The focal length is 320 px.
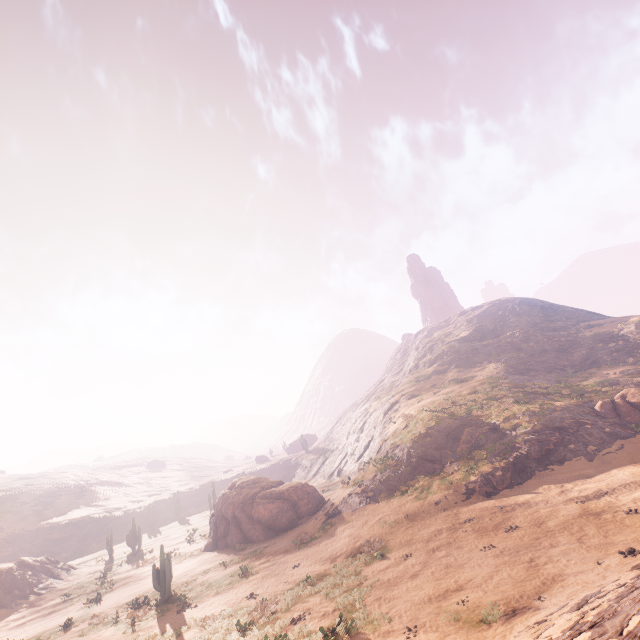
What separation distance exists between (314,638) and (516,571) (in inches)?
311

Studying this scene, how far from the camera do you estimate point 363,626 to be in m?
11.5

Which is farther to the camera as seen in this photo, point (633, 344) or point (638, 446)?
point (633, 344)

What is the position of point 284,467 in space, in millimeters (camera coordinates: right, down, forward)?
(-7599, 31574, 68500)

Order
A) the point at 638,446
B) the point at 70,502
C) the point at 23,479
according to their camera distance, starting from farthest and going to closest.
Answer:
the point at 23,479 > the point at 70,502 > the point at 638,446

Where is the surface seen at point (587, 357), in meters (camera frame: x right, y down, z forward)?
(34.98, 4.90, 41.84)

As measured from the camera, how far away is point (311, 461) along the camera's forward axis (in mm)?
63156

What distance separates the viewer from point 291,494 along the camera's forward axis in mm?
28234

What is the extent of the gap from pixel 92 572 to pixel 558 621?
43.6 meters

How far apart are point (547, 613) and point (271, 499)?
77.0 feet

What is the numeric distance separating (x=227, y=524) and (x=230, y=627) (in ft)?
53.1

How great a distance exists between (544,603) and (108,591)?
3046cm

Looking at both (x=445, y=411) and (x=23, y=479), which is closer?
(x=445, y=411)

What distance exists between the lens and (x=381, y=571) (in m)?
15.3

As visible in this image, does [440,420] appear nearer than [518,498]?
No

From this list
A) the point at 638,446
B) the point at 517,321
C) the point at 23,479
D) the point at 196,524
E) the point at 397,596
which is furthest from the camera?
the point at 23,479

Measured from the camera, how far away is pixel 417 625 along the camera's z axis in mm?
10688

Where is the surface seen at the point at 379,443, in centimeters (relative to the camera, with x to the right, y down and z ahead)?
(634, 1316, 3409)

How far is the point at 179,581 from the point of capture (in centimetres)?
2231

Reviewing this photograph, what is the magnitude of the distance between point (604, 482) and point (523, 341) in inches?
1444

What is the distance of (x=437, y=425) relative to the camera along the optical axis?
98.3 feet

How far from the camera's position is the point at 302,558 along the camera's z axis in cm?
1984

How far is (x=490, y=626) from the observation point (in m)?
9.59
